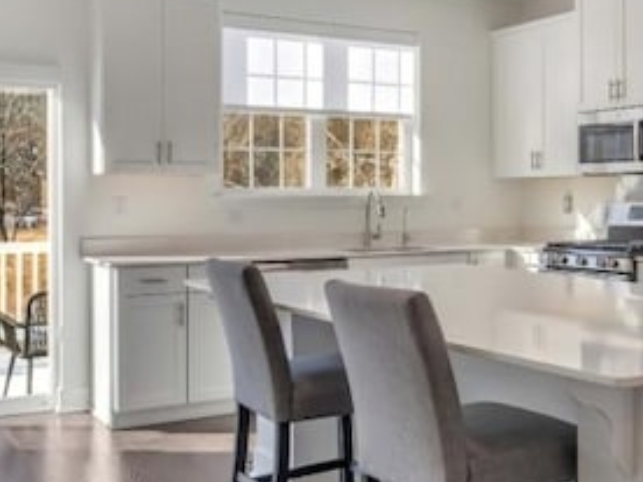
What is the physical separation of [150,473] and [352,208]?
99.9 inches

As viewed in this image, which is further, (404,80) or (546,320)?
(404,80)

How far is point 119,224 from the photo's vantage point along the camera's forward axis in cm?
530

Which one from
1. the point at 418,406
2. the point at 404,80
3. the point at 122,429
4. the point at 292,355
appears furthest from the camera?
the point at 404,80

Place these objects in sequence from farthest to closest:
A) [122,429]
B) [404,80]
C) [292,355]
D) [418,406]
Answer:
[404,80] → [122,429] → [292,355] → [418,406]

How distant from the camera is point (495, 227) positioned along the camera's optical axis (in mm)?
6525

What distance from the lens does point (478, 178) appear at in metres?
6.46

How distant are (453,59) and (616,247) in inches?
78.5

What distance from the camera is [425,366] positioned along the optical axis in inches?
79.7

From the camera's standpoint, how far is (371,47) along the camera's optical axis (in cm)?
604

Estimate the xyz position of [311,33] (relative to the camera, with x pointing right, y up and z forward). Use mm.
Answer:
(-59, 1323, 5778)

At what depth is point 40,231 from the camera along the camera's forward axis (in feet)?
17.3

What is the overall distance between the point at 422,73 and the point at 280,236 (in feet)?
5.02

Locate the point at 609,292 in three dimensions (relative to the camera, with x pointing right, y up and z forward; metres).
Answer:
(0.97, -0.17, 2.98)

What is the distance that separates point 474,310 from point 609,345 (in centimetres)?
64

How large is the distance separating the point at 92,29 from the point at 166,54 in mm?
435

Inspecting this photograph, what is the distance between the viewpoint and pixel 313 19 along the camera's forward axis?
578cm

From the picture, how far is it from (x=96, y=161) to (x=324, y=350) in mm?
2180

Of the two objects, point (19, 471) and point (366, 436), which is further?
point (19, 471)

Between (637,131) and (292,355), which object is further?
(637,131)

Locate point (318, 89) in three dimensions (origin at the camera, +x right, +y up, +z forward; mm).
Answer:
(-14, 983, 5884)

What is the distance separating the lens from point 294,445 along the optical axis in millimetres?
3501

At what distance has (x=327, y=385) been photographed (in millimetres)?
2967
